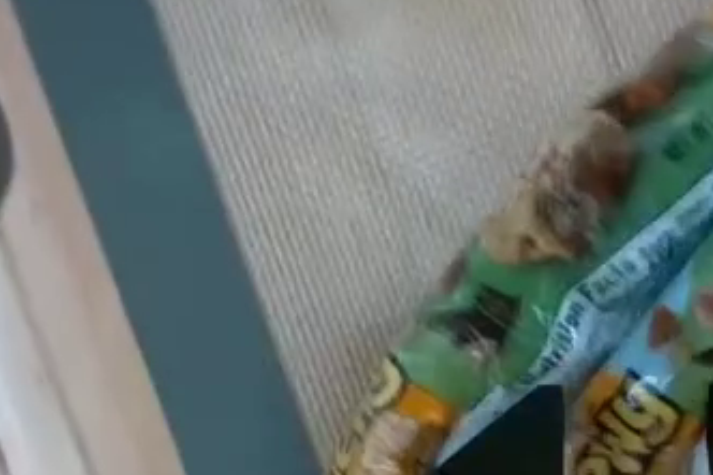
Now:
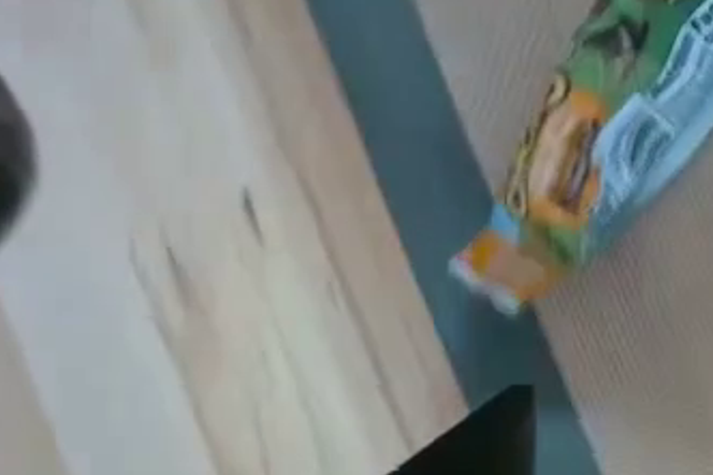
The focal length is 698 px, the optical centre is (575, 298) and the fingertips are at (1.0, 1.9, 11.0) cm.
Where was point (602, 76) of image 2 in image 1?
[452, 366]
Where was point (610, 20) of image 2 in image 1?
[466, 296]
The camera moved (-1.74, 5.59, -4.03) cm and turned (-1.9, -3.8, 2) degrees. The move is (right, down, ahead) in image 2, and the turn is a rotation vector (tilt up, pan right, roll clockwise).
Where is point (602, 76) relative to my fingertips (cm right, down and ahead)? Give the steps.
In image 1: (452, 366)
Lens distortion: small
Without the rotation = (452, 366) rotated by (1.9, 3.8, -2) degrees = (502, 346)
Shift in y = 346 - 76 = 270 px
Pixels from centre = 346 - 298 = 48 px
Depth = (focal length · move down - pixels from centre · move ahead) / shift = (698 · 5.59 - 48 · (-4.03)) / 270 = (3901.82 - (-193.44)) / 270 = 4095.26 / 270 = 15.2 cm
Right of the camera = (x - centre x) · depth / focal length = (602 - 575) · 15.2 / 698 = 0.6 cm
Down from the camera = (y - centre y) · depth / focal length = (76 - 298) · 15.2 / 698 = -4.8 cm
From the fingertips = (right, down, depth) - fingertips = (0.6, -4.8, 15.2) - (1.0, 1.9, 11.0) = (-0.4, -6.7, 4.2) cm
If I closed now, would that point be between the fingertips? no
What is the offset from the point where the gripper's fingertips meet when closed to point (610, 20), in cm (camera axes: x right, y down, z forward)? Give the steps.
In image 1: (466, 296)
Lens distortion: small
Without the rotation = (466, 296) rotated by (1.9, 3.8, -2) degrees = (513, 276)
Shift in y = 276 - 20 = 256 px
Pixels from centre = 276 - 298 = -22 px
Depth = (focal length · move down - pixels from centre · move ahead) / shift = (698 · 5.59 - (-22) · (-4.03)) / 256 = (3901.82 - 88.66) / 256 = 3813.16 / 256 = 14.9 cm
Right of the camera = (x - centre x) · depth / focal length = (610 - 575) · 14.9 / 698 = 0.7 cm
Down from the camera = (y - centre y) · depth / focal length = (20 - 298) · 14.9 / 698 = -5.9 cm
From the fingertips = (right, down, depth) - fingertips = (0.7, -5.9, 14.9) - (1.0, 1.9, 11.0) = (-0.3, -7.8, 3.9) cm
If I closed now, would that point be between the fingertips? no
